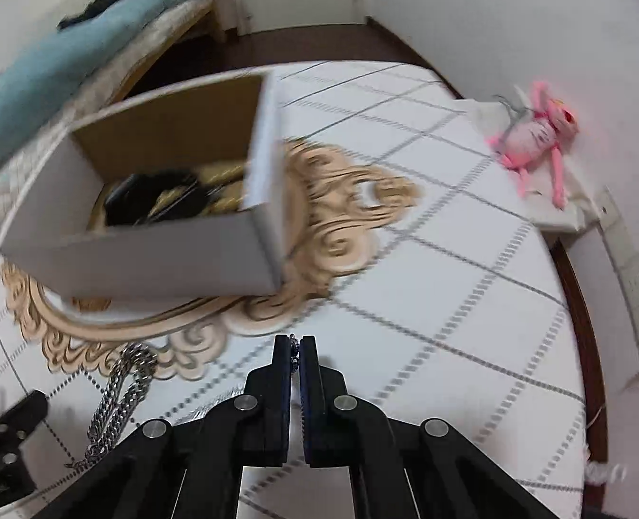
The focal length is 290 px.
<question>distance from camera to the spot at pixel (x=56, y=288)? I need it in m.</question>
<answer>0.138 meters</answer>
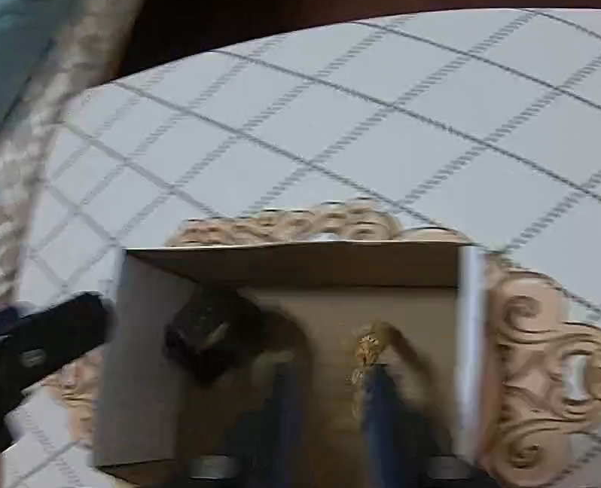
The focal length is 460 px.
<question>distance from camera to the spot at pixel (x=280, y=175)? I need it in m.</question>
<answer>0.287 meters</answer>
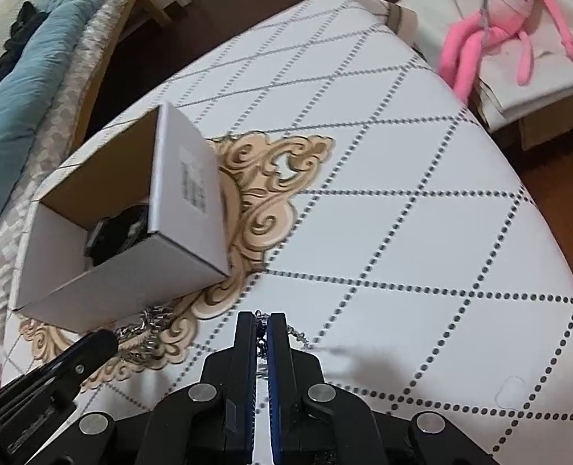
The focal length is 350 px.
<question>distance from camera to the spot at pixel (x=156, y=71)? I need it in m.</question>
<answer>1.475 meters</answer>
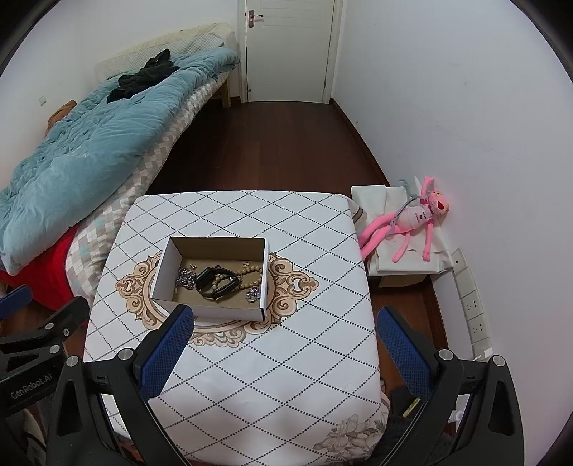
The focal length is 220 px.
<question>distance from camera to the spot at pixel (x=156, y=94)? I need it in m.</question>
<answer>0.674 meters</answer>
